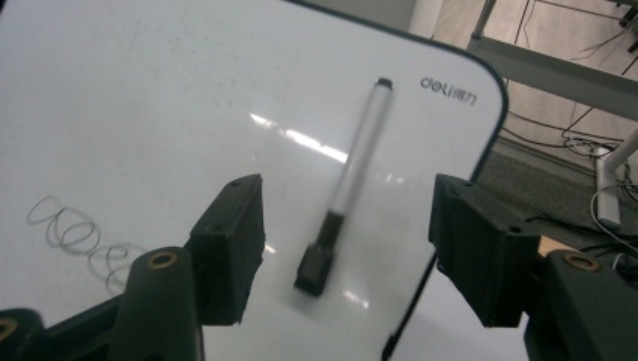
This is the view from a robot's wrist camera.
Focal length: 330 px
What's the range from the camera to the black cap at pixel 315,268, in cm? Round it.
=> It's roughly 17 cm from the lens.
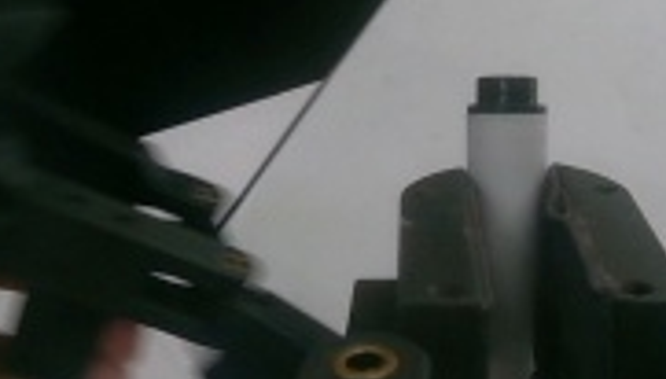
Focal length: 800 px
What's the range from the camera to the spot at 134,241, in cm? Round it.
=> It's roughly 16 cm from the lens.
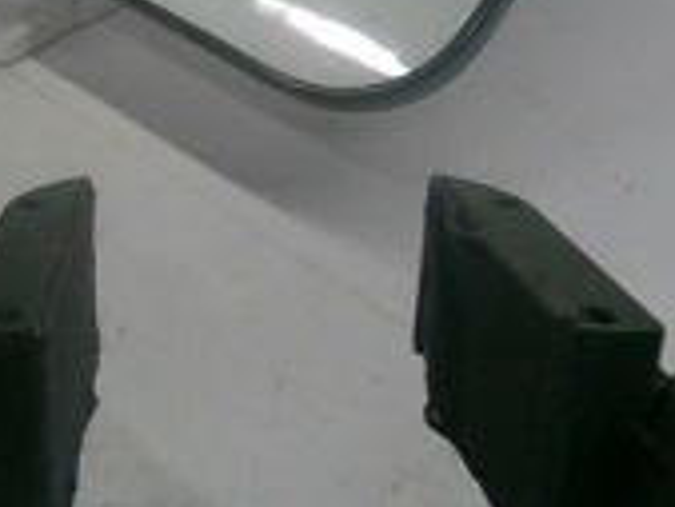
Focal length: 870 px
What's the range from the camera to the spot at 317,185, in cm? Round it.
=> It's roughly 21 cm from the lens.
